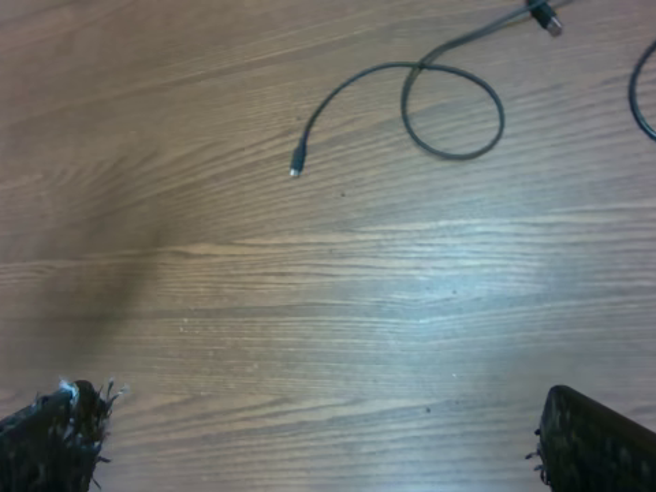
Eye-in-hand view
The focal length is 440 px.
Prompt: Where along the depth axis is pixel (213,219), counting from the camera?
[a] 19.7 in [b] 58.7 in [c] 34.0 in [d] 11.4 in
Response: a

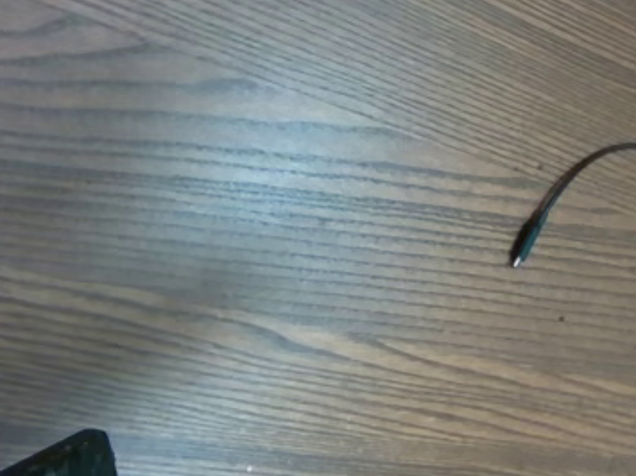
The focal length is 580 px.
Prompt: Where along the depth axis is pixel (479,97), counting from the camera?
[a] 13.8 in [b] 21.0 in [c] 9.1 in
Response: a

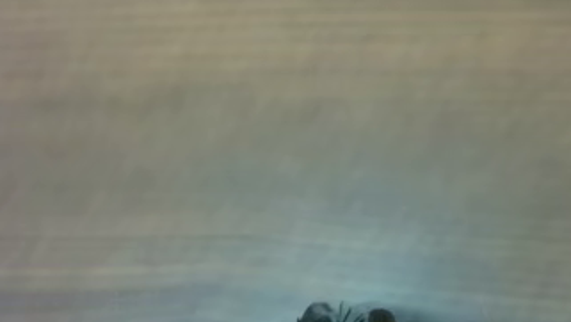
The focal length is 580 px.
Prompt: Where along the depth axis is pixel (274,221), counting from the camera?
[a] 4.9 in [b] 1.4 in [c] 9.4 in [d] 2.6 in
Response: c

